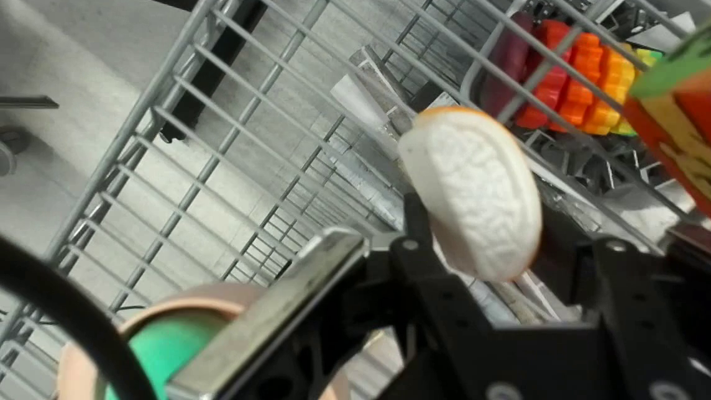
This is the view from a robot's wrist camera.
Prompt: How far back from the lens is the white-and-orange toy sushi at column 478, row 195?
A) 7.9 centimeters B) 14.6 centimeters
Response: B

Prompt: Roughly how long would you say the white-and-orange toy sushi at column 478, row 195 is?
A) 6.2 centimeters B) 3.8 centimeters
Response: A

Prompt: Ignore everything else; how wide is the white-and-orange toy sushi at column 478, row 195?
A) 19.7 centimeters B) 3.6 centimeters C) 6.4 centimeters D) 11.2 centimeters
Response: B

